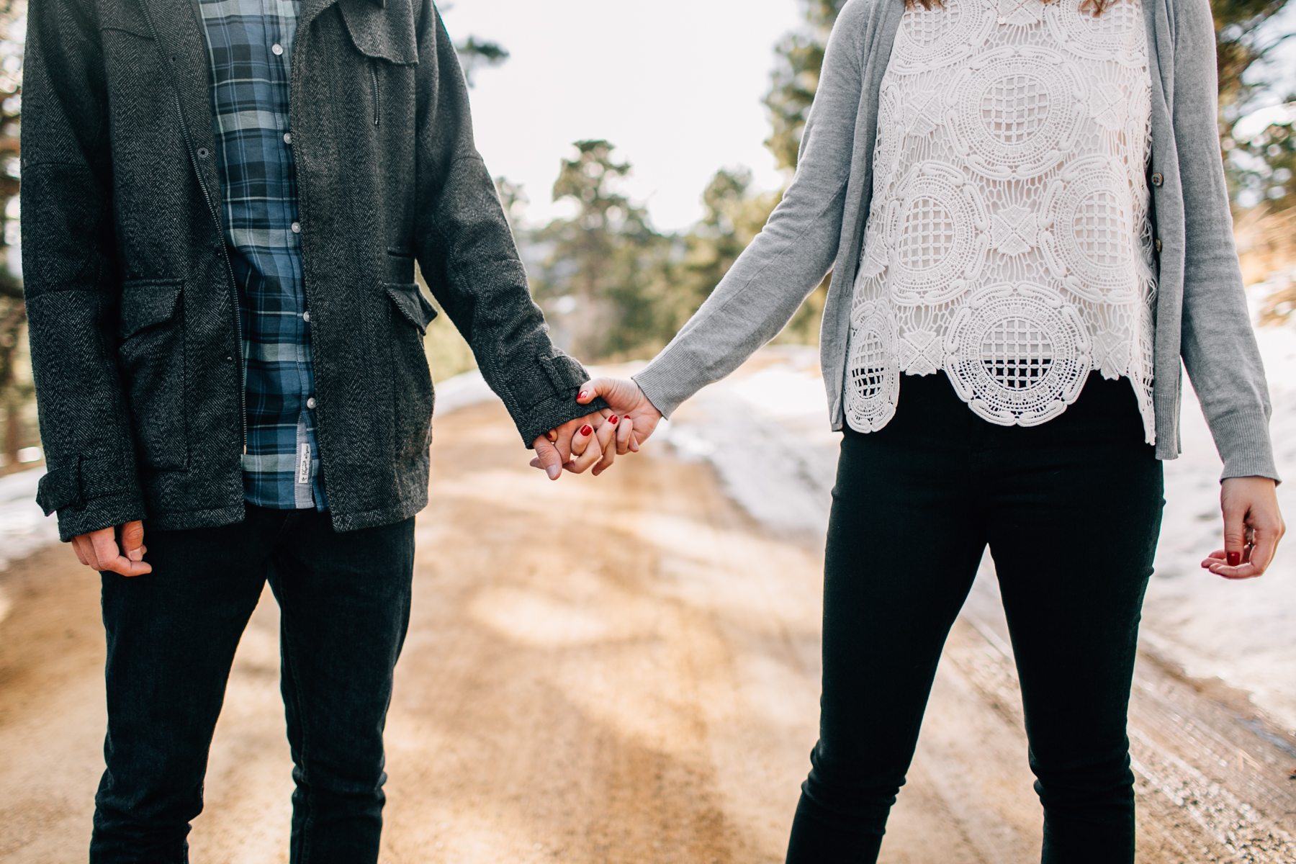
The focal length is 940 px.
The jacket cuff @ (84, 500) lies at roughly 104.5 centimetres from the camera.
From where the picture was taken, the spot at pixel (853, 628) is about 119.7 centimetres away.
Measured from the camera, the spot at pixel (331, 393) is 117.9 centimetres away.
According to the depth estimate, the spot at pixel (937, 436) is 113.6 centimetres from the camera.
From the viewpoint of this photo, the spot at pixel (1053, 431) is 109.5 centimetres away.
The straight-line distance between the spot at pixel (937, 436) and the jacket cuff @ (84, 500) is 98.2 centimetres.
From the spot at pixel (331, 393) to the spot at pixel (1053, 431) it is 87.4 centimetres.
